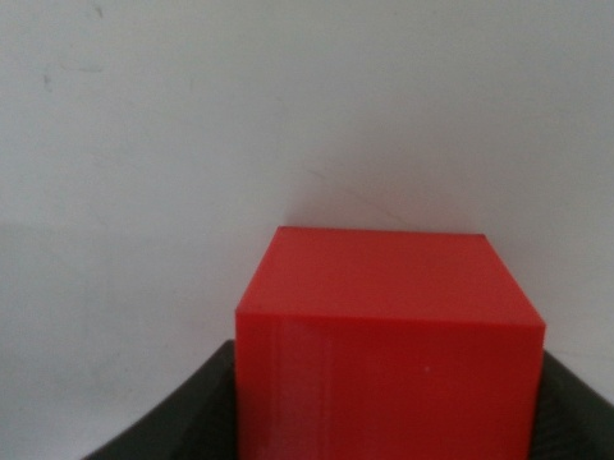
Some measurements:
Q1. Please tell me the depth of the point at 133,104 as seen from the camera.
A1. Approximately 13.5 cm.

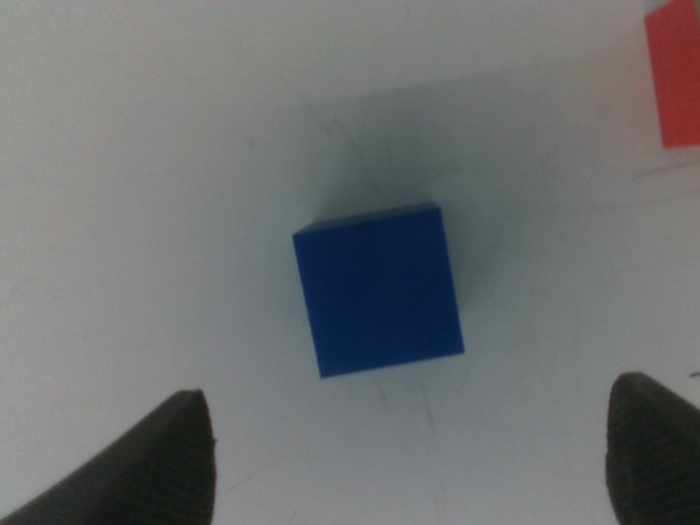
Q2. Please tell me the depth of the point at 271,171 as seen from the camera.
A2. Approximately 26.3 cm.

